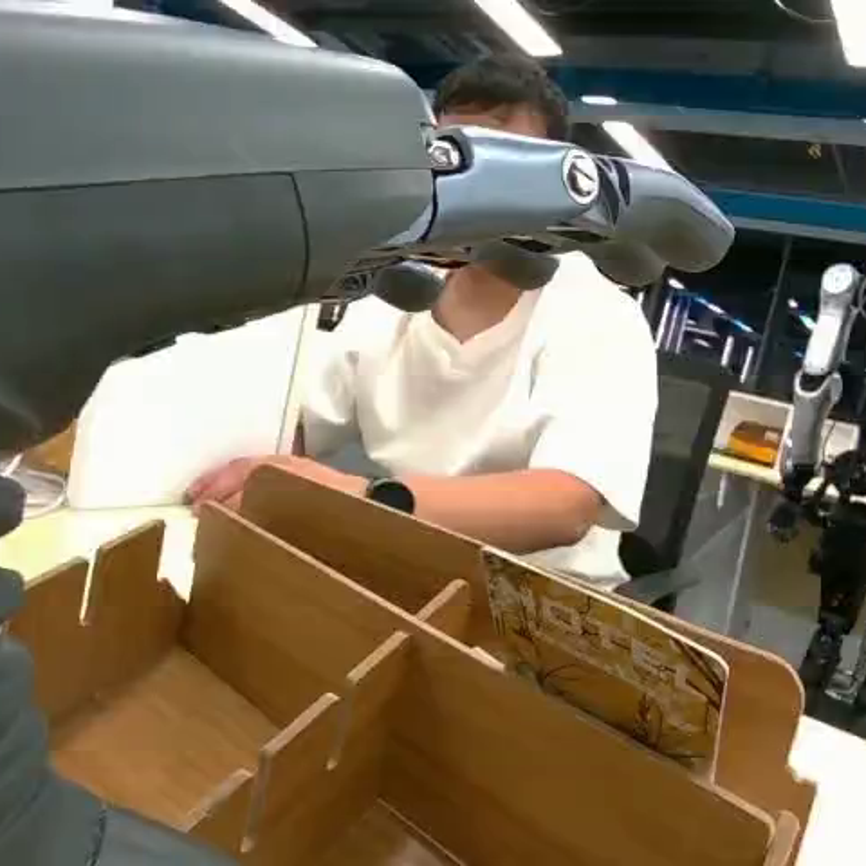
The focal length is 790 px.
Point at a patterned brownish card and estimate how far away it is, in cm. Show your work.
Position in the image: (587, 648)
Opposite edges: (489, 595), (718, 721)
Span in pixels = sqrt((718 - 489)^2 + (721 - 595)^2) = 261 px
True span: about 5.4 cm
Depth = focal length * true span / span in pixels = 790 * 5.4 / 261 = 16.3 cm
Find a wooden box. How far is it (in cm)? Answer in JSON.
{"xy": [455, 758], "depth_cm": 20.2}
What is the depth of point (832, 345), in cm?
205.6
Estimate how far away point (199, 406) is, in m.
0.657
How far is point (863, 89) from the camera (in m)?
4.042
